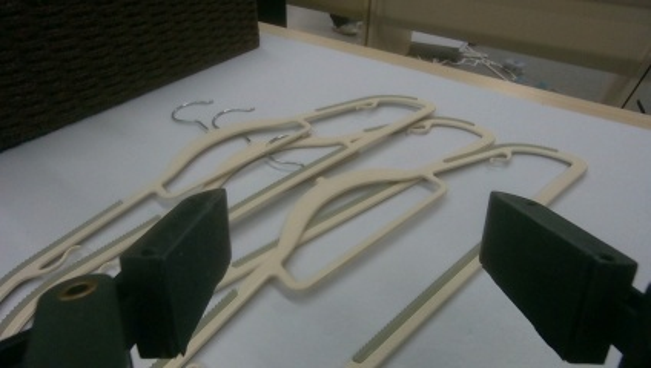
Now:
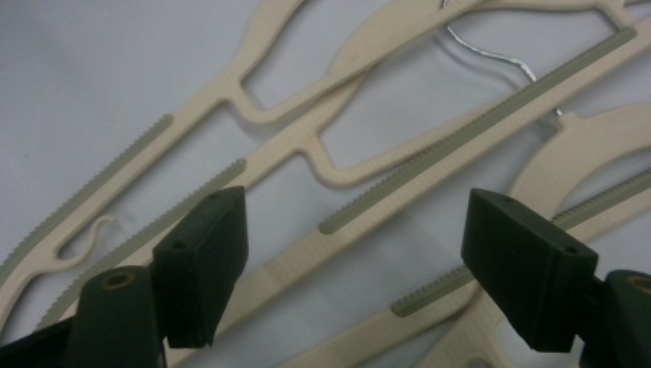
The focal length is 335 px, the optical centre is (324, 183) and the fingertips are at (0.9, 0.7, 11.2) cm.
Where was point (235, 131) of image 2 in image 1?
[157, 207]
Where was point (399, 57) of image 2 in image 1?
[248, 169]
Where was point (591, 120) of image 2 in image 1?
[330, 179]
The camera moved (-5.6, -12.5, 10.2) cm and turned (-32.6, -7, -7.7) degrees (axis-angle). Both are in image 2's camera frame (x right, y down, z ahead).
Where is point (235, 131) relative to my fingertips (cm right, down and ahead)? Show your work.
Match in image 1: (157, 207)
Lens distortion: small
With the camera's turn undone = (157, 207) rotated by (32.6, 7, 7.7) degrees = (197, -18)
Disparity in y = -18 - 131 = -149 px
Pixels from centre = -18 - 183 = -201 px
Depth = (focal length * move down - pixels from centre * move ahead) / disparity = (335 * (-12.5) - (-201) * 10.2) / (-149) = (-4187.5 - (-2050.2)) / (-149) = -2137.3 / (-149) = 14.3 cm
Right of the camera = (x - centre x) * depth / focal length = (235 - 324) * 14.3 / 335 = -3.8 cm
Down from the camera = (y - centre y) * depth / focal length = (131 - 183) * 14.3 / 335 = -2.2 cm
Offset = (right, down, depth) - fingertips = (-3.8, -2.2, 14.3) - (0.9, 0.7, 11.2) = (-4.7, -2.9, 3.1) cm
Between the fingers? no
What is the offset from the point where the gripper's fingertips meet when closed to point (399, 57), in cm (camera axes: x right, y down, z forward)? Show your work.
Match in image 1: (248, 169)
Lens distortion: small
With the camera's turn undone = (248, 169) rotated by (32.6, 7, 7.7) degrees = (297, -59)
Disparity in y = -59 - 57 = -116 px
Pixels from centre = -59 - 183 = -242 px
Depth = (focal length * move down - pixels from centre * move ahead) / disparity = (335 * (-12.5) - (-242) * 10.2) / (-116) = (-4187.5 - (-2468.4)) / (-116) = -1719.1 / (-116) = 14.8 cm
Right of the camera = (x - centre x) * depth / focal length = (399 - 324) * 14.8 / 335 = 3.3 cm
Down from the camera = (y - centre y) * depth / focal length = (57 - 183) * 14.8 / 335 = -5.6 cm
Offset = (right, down, depth) - fingertips = (3.3, -5.6, 14.8) - (0.9, 0.7, 11.2) = (2.4, -6.3, 3.6) cm
Between the fingers? no
